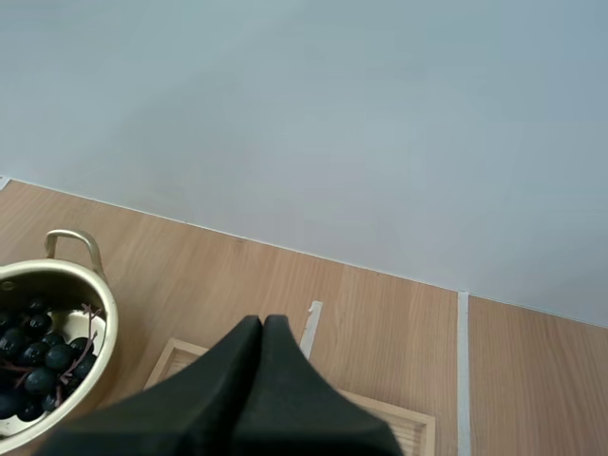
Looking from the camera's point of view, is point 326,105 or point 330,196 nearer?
point 326,105

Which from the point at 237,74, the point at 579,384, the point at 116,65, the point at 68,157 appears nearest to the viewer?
the point at 237,74

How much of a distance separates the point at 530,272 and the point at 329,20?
1.032 ft

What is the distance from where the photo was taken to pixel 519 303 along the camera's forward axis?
0.426 metres

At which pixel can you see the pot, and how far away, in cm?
[73, 325], 37.8 cm

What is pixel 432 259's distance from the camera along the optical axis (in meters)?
0.403

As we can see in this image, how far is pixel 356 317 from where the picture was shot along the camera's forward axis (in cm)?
41.0

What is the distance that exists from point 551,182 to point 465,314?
7.39 inches

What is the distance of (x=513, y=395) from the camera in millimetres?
368

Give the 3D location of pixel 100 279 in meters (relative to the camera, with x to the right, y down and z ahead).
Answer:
(-0.193, 0.045, 0.342)

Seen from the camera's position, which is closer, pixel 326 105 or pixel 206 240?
pixel 326 105

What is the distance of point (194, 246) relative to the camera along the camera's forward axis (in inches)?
17.86

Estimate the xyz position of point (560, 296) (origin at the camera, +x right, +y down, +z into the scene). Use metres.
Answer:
(0.276, 0.071, 0.397)

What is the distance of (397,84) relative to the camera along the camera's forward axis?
25.7 cm

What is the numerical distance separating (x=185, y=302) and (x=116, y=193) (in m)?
0.173

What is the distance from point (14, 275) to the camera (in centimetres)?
34.2

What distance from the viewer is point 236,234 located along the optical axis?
0.464 metres

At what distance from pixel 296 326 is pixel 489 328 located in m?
0.216
